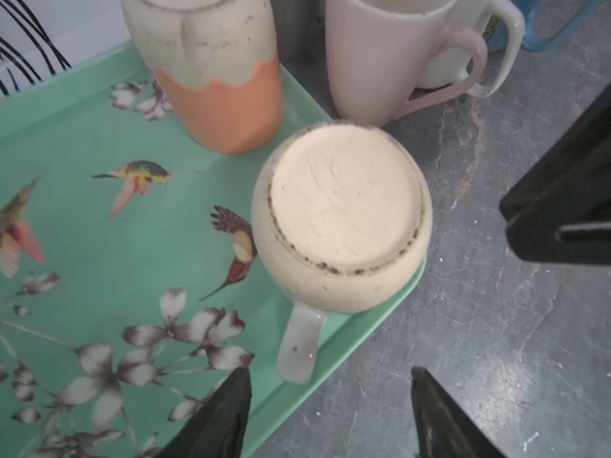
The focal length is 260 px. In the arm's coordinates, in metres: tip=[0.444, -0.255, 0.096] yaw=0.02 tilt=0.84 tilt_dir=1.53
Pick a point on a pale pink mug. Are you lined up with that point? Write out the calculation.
Pale pink mug: pixel (383, 60)
Where the gripper would land if lowered straight down: (324, 360)
Gap right in the picture ≈ 0.034 m
Gap up in the picture ≈ 0.164 m
Picture right, in the arm's axes = (cos(yaw), sin(yaw)) = (cos(0.02), sin(0.02)) = (1.000, 0.020)
Picture up, in the arm's axes = (-sin(yaw), cos(yaw)) = (-0.020, 1.000)
Move = gap right × picture right + gap up × picture up = 0.034 × (1.000, 0.020) + 0.164 × (-0.020, 1.000) = (0.031, 0.165) m
Goal = tip + move = (0.444, -0.255) + (0.031, 0.165) = (0.475, -0.090) m
Length of the move = √(0.031² + 0.165²) = 0.168 m
Lined up (within 0.02 m)? 0.168 ≥ 0.02, so no
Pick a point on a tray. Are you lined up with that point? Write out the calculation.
Tray: pixel (86, 237)
Where the gripper would land if lowered straight down: (324, 360)
Gap right in the picture ≈ -0.173 m
Gap up in the picture ≈ 0.077 m
Picture right, in the arm's axes = (cos(yaw), sin(yaw)) = (cos(0.02), sin(0.02)) = (1.000, 0.020)
Picture up, in the arm's axes = (-sin(yaw), cos(yaw)) = (-0.020, 1.000)
Move = gap right × picture right + gap up × picture up = -0.173 × (1.000, 0.020) + 0.077 × (-0.020, 1.000) = (-0.175, 0.074) m
Goal = tip + move = (0.444, -0.255) + (-0.175, 0.074) = (0.269, -0.181) m
Length of the move = √((-0.175)² + 0.074²) = 0.190 m
Lined up (within 0.02 m)? 0.190 ≥ 0.02, so no
